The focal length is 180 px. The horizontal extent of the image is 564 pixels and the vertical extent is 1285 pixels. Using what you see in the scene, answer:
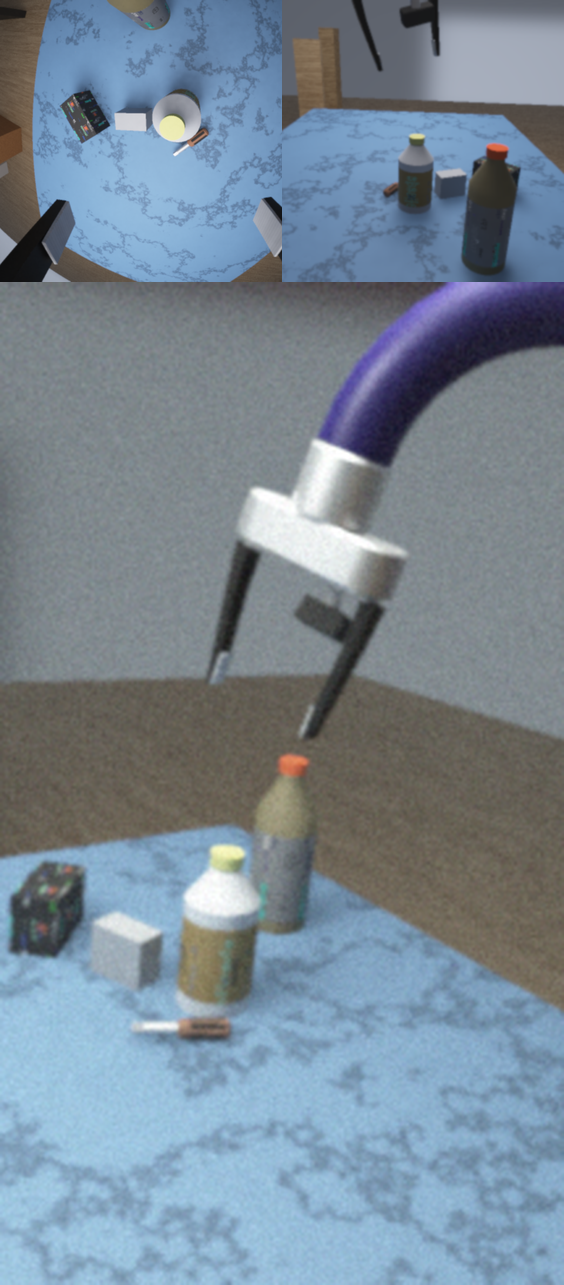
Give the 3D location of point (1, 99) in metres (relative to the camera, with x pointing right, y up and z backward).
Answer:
(-1.544, 0.458, -1.542)

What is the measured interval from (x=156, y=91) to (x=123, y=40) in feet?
0.418

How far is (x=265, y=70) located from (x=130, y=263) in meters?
0.771

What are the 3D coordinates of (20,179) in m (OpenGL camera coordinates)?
(-1.568, -0.498, -1.932)

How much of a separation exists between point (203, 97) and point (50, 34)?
402 mm

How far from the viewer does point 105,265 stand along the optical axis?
2.228 feet

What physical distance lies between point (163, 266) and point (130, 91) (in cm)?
61.5

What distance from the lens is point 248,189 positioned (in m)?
0.356

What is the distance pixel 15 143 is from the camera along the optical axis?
1549 millimetres

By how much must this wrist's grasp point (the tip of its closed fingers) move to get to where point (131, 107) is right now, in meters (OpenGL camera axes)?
(-0.034, 0.108, -0.292)

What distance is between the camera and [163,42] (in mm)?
305

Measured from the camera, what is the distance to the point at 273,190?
337mm

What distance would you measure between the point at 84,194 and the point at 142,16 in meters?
0.491

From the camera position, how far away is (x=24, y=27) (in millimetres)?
1155

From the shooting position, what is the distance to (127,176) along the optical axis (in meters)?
0.440

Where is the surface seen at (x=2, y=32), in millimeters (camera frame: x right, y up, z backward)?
(-1458, 1134, -1244)

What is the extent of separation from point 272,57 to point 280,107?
10.0 cm

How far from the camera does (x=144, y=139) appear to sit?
1.278 ft

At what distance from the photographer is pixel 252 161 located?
332 millimetres
